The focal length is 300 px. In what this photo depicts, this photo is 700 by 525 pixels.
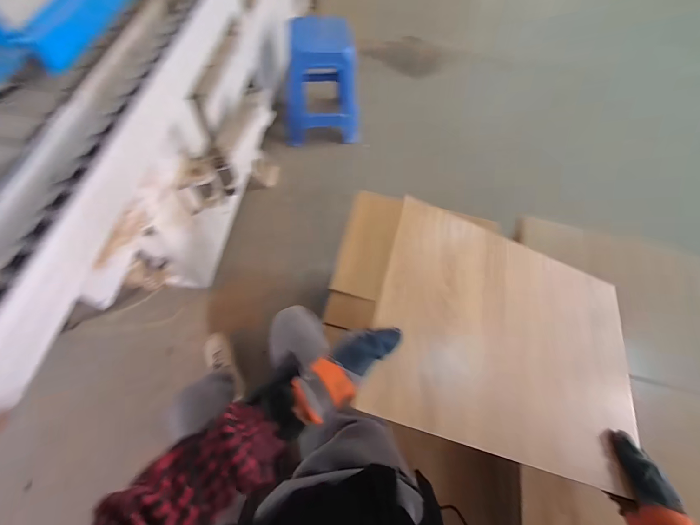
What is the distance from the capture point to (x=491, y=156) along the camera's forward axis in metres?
1.206

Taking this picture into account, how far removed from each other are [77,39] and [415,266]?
2.331 ft

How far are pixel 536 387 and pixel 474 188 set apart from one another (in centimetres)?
102.9

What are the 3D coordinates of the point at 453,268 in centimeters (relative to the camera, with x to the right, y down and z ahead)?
(16.1, 0.9, 46.8)

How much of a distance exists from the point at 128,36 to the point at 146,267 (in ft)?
1.970

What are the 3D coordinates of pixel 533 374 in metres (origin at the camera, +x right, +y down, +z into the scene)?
(0.269, 0.164, 0.443)

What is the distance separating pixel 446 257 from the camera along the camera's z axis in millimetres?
471

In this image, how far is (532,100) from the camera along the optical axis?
107.3 cm

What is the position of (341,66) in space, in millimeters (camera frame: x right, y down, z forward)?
(-40, -906, 1399)

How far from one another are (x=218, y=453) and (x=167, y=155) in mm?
724

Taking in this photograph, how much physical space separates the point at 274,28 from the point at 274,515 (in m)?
1.795

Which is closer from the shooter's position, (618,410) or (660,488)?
(660,488)

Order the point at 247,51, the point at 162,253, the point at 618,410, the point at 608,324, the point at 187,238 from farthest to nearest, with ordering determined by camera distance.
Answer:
the point at 247,51
the point at 187,238
the point at 162,253
the point at 608,324
the point at 618,410

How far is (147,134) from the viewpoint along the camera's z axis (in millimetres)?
572

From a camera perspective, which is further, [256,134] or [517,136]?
[256,134]

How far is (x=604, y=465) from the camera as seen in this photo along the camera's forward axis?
1.338ft

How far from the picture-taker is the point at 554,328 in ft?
1.578

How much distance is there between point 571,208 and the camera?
0.912 m

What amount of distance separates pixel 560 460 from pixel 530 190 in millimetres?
911

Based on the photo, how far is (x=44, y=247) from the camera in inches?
15.90

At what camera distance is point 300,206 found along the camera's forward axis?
67.06 inches

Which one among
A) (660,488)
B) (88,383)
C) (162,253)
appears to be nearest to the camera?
(660,488)

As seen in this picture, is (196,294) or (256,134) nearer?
(196,294)
